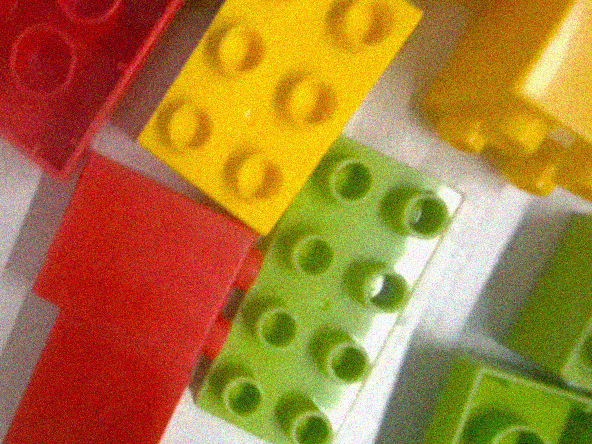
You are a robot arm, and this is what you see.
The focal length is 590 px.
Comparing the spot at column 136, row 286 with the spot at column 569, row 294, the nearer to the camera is the spot at column 136, row 286.
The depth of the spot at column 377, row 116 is 0.148 m.
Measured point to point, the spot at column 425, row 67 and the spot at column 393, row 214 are 0.032 m apart.
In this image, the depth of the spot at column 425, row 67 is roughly 0.149 m.
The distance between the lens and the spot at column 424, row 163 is 0.152 m.
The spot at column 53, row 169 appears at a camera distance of 0.109 m.
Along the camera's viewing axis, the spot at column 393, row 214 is 0.139 m out.
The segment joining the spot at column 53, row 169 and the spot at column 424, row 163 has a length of 0.083 m.
